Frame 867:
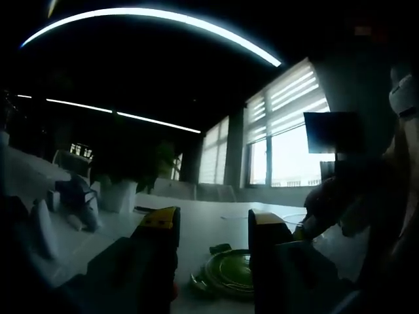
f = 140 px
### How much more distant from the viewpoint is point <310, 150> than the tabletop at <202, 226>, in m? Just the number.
0.45

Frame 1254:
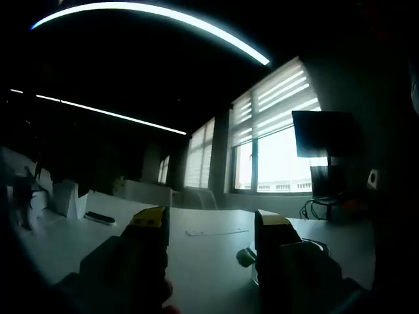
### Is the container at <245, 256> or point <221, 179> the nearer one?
container at <245, 256>

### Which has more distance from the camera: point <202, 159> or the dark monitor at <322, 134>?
point <202, 159>

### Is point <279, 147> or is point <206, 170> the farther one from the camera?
point <206, 170>

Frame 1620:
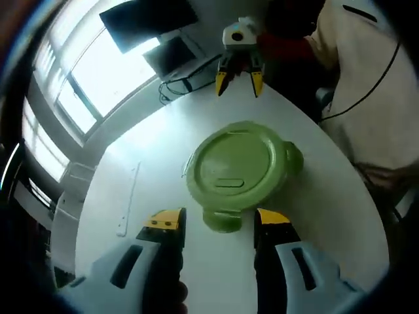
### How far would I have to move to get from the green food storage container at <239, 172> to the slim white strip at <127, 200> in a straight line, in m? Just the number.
0.39

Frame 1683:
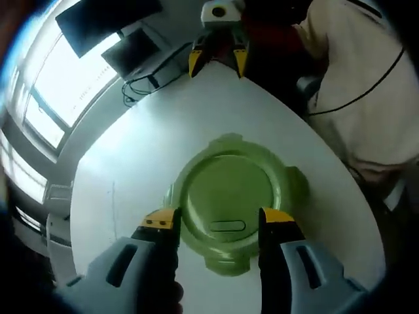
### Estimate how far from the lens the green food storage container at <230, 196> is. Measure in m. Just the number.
0.17

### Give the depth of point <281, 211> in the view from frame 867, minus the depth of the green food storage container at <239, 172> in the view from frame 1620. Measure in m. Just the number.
0.59

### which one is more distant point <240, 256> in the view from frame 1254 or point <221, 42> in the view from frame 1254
point <221, 42> in the view from frame 1254

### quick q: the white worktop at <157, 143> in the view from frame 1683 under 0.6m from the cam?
yep

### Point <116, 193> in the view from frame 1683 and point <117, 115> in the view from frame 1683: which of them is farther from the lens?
point <117, 115> in the view from frame 1683

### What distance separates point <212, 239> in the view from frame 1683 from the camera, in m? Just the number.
0.14

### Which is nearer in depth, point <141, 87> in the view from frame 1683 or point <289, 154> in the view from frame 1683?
point <289, 154> in the view from frame 1683

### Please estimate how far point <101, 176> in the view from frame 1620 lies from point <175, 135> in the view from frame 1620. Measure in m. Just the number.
0.57

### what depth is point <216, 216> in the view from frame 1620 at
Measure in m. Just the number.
0.16

